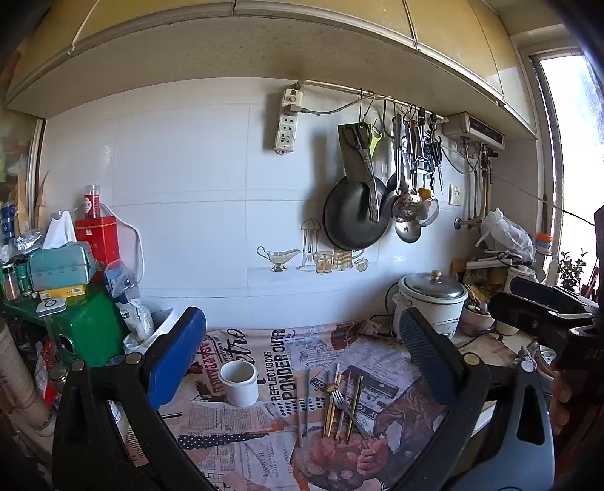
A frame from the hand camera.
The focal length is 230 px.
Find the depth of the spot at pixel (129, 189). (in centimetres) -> About 54.3 cm.
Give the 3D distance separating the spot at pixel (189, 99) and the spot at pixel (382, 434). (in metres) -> About 1.010 m.
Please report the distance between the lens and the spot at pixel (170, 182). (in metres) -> About 0.576 m.
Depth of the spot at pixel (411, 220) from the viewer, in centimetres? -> About 71.2 cm.
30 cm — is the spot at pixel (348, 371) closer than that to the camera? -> No.
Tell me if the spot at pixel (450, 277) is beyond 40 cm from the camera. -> Yes.
